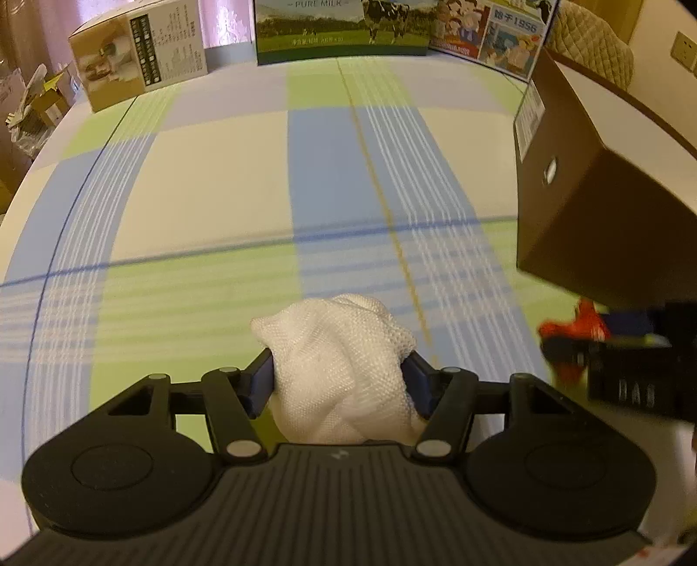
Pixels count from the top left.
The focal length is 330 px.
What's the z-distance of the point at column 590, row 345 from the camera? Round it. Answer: 14 centimeters
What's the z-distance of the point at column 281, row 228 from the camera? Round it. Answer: 23 centimeters
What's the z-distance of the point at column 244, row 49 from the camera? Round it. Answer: 42 centimeters
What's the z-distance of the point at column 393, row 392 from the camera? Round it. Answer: 11 centimeters
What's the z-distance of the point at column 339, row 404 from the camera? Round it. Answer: 12 centimeters
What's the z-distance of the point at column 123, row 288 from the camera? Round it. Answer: 19 centimeters
